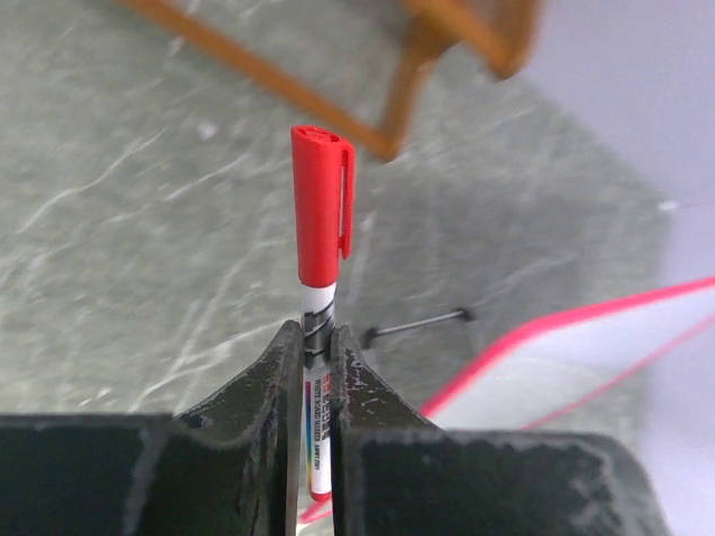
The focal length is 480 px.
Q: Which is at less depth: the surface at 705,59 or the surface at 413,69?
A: The surface at 413,69.
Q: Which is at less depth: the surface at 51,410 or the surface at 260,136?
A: The surface at 51,410.
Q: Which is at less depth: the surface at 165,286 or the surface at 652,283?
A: The surface at 165,286.
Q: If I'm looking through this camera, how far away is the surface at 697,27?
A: 52.9 cm.
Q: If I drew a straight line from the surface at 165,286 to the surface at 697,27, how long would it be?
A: 60.5 cm.
